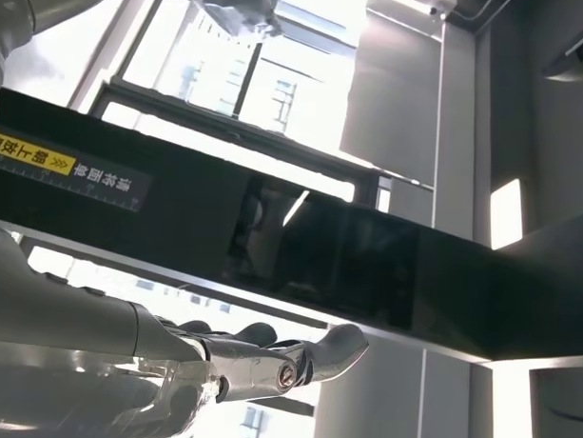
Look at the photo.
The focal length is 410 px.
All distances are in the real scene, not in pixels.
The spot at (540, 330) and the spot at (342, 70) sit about 3.42 metres from each other.
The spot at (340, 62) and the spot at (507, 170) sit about 1.64 metres from each other.
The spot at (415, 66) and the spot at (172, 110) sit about 2.27 metres from each other.
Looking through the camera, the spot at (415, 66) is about 3.83 metres away.
